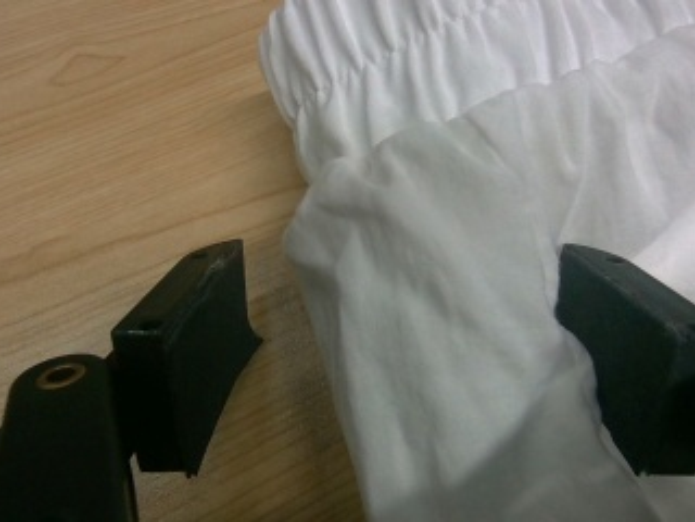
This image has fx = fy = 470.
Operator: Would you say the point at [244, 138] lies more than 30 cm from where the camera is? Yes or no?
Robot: no
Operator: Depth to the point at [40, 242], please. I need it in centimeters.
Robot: Approximately 11.3 cm.
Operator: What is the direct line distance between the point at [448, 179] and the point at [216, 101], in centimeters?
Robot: roughly 7.7 cm
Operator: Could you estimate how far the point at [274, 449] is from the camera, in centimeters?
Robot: The depth is 9.5 cm.
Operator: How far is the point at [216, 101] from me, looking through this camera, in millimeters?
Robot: The depth is 136 mm.
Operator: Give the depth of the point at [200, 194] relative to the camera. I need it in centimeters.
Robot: Somewhere near 12.1 cm.
